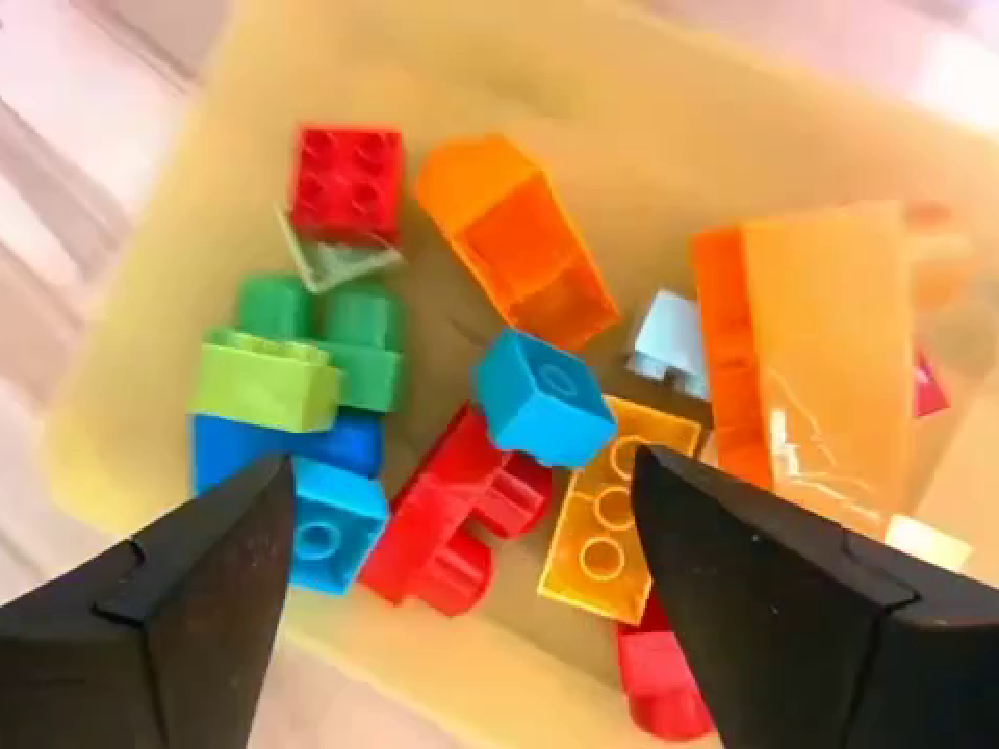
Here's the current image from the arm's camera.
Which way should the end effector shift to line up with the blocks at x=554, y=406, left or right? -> right
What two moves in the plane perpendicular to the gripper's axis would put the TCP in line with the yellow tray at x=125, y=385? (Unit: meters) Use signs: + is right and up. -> (-0.122, -0.040)
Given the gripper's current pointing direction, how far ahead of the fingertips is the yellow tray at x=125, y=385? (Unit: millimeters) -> 146
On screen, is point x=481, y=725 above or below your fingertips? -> below
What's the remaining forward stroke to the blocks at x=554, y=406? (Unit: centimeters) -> 7.6
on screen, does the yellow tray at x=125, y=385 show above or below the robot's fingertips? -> above
